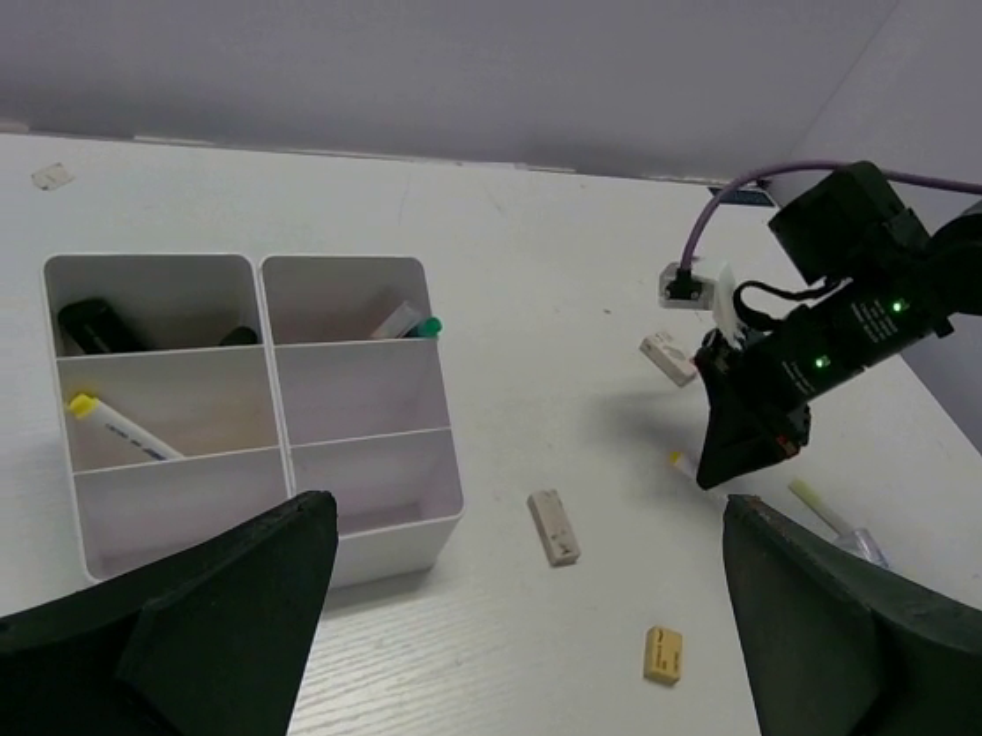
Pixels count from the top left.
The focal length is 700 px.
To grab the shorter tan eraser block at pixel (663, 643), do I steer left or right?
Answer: right
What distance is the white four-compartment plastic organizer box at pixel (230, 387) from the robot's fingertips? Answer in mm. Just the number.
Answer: 285
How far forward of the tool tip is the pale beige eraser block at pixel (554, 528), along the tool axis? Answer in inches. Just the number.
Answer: 6.9
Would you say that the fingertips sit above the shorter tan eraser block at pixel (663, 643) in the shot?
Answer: yes
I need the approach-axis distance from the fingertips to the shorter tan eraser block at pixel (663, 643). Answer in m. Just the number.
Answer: 0.103
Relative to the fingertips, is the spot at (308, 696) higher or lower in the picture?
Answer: lower
